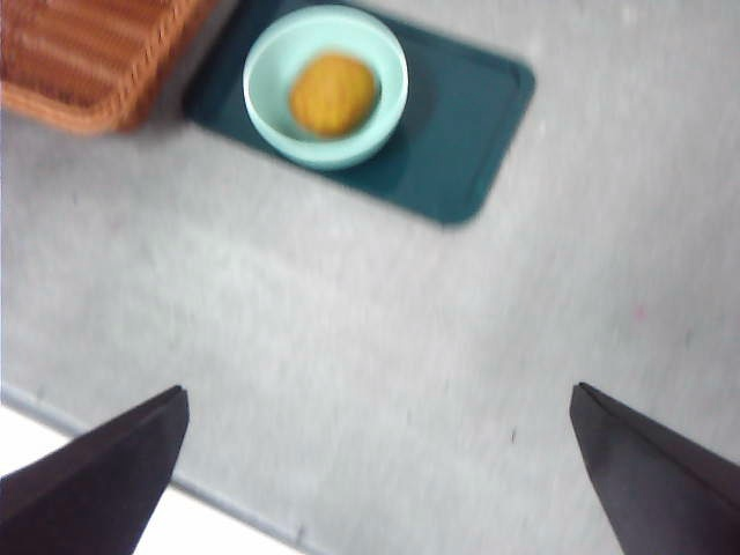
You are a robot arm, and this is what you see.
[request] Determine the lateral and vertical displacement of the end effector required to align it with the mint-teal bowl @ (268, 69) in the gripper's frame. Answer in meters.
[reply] 0.084m left, then 0.074m up
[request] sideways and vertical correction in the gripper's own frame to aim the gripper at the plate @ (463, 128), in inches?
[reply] 2.7in right, then 1.2in up
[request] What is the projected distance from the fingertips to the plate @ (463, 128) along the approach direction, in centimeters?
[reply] 33.9cm
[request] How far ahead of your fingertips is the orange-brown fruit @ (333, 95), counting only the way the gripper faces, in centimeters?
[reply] 30.6cm
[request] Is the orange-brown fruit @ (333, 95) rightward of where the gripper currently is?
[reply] no
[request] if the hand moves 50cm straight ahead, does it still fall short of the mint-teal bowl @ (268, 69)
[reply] no
